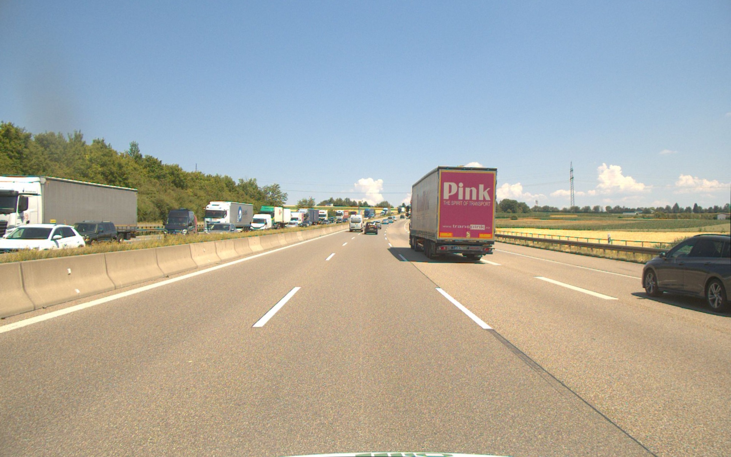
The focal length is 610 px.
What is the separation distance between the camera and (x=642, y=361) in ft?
23.9

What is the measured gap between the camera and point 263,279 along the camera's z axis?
17.6 metres

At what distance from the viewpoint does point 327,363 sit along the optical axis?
275 inches

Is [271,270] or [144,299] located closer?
[144,299]

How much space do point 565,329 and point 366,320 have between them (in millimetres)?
3156

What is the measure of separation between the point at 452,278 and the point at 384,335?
9.83 m

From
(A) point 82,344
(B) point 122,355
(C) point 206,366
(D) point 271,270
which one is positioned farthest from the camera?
(D) point 271,270

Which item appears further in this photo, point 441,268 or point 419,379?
point 441,268

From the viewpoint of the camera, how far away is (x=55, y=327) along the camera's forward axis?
30.0ft

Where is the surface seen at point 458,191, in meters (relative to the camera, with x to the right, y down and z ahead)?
(3.60, -1.30, 25.53)

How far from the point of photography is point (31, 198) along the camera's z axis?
33.5 metres

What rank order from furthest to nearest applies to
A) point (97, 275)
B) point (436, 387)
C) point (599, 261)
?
point (599, 261), point (97, 275), point (436, 387)

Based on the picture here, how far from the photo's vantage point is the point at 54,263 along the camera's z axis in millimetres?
11871

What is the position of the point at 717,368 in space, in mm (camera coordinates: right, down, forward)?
(3954, 1565, 7019)

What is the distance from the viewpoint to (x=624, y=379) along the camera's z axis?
6.42m

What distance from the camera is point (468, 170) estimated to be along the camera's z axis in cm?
2563

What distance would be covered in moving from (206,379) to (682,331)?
7.31 metres

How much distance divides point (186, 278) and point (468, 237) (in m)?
12.4

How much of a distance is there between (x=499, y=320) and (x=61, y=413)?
23.1 ft

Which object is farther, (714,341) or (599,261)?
(599,261)

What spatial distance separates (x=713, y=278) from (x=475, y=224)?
44.8 ft

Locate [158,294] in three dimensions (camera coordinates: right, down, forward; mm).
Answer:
(-4699, 1467, 13579)

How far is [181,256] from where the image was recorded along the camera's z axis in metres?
20.1
